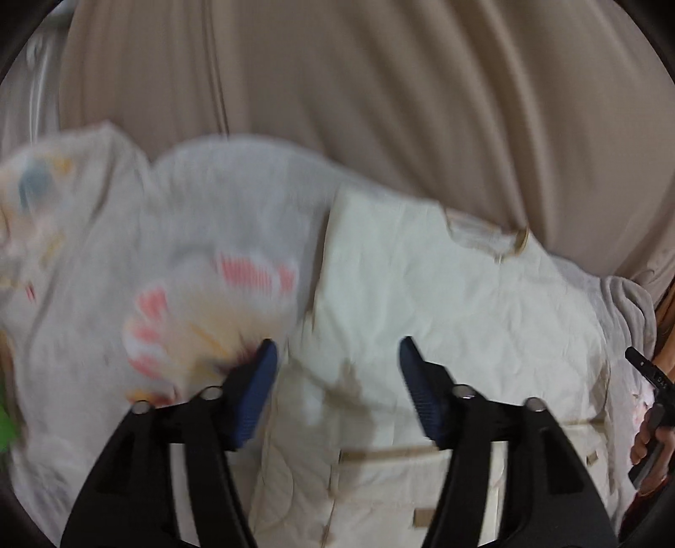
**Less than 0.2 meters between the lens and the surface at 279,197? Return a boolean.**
False

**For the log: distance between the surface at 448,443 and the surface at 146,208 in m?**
0.422 meters

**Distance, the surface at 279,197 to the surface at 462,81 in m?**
0.309 meters

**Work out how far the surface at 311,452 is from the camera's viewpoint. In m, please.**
0.180 meters

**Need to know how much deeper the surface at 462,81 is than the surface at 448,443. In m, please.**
0.182 meters

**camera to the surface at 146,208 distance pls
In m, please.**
0.302 meters

